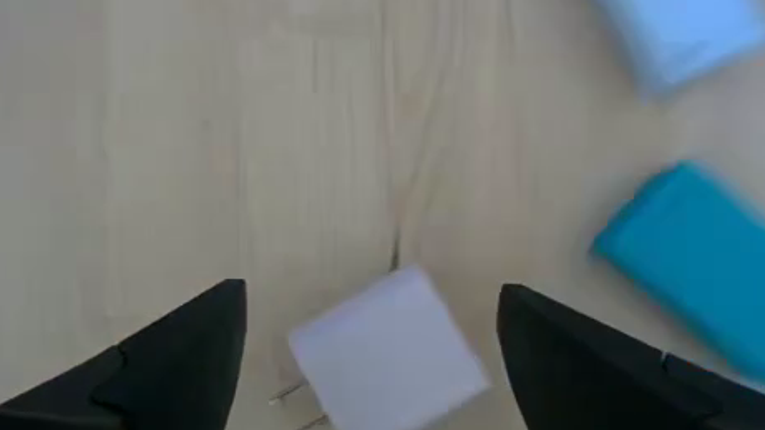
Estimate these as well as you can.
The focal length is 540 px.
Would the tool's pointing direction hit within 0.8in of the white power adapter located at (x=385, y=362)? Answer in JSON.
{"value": false}
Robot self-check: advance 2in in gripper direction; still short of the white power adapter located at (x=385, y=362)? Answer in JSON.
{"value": false}
